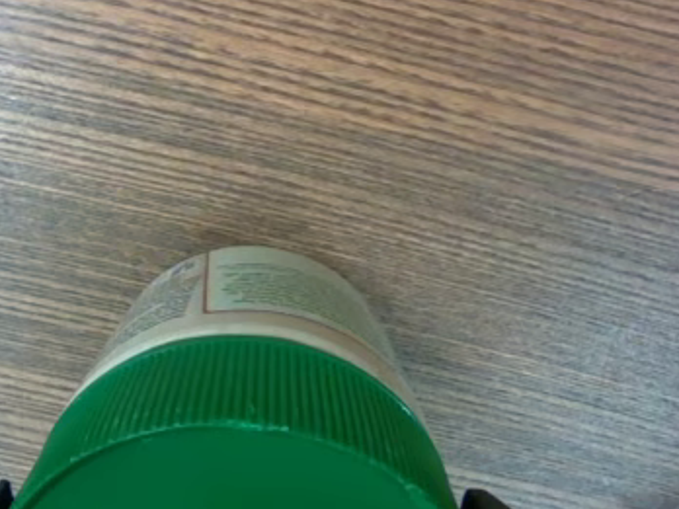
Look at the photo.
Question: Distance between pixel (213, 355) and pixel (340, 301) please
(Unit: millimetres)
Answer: 52 mm or so.

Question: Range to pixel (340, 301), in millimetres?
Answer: 134 mm or so.

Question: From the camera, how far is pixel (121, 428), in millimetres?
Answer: Close to 70 mm.

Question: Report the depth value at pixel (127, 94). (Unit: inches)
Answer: It's 6.0 in away.

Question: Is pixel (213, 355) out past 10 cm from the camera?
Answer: No

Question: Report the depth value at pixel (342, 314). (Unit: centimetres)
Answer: Maybe 12.3 cm.

